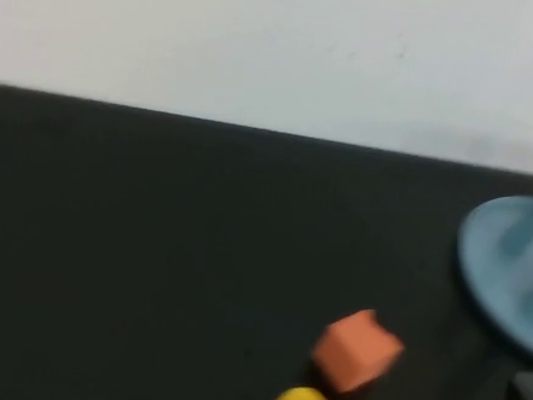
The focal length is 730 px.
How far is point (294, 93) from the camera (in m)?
0.685
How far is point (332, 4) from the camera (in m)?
0.620
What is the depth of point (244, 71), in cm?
66.0
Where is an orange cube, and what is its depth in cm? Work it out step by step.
Position in the image: (357, 349)
Endpoints: (324, 372), (382, 329)
Size in pixels = sqrt((382 - 324)^2 + (372 - 329)^2) = 72 px
Physical size: about 5.4 cm
Distance from the camera = focal length * physical size / size in pixels = 730 * 5.4 / 72 = 54.8 cm
